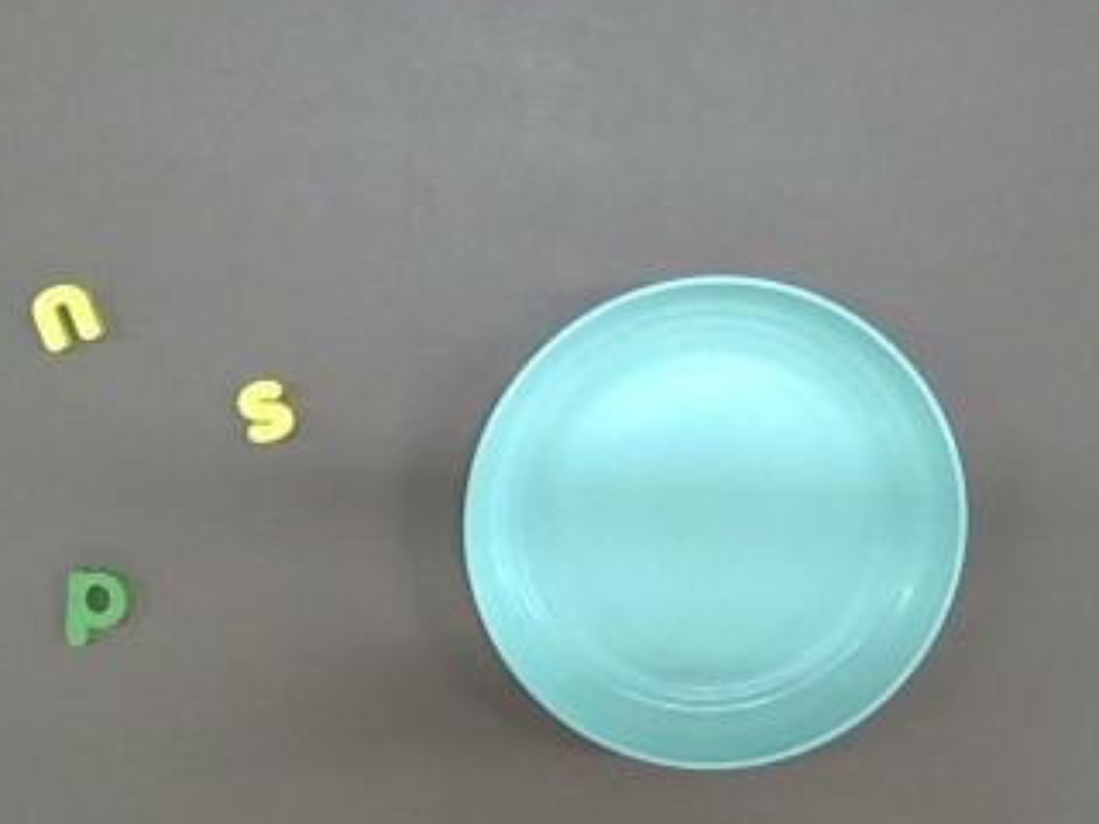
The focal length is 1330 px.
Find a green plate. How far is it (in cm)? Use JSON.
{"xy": [712, 499], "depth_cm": 54.3}
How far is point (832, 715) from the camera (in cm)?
54.0
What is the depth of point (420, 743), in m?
0.566
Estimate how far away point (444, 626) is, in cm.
55.8
